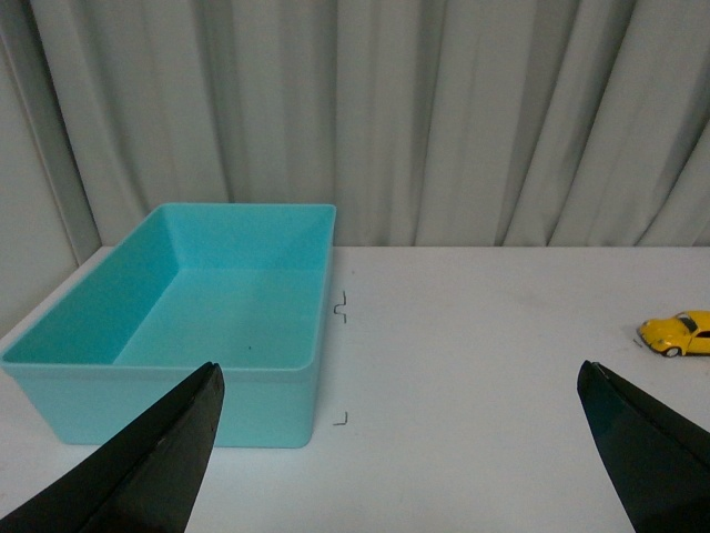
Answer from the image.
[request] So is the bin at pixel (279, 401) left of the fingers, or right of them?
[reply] Left for the bin at pixel (279, 401).
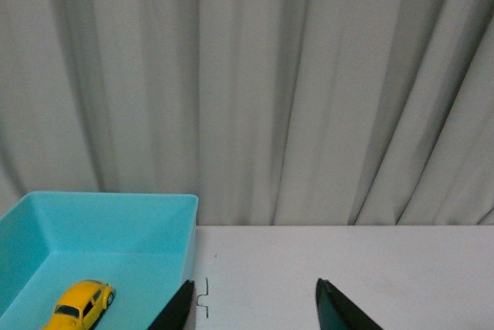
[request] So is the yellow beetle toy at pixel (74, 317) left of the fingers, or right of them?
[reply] Left for the yellow beetle toy at pixel (74, 317).
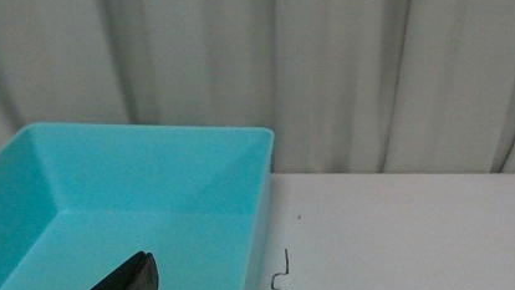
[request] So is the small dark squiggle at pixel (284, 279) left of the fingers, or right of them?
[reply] Left for the small dark squiggle at pixel (284, 279).
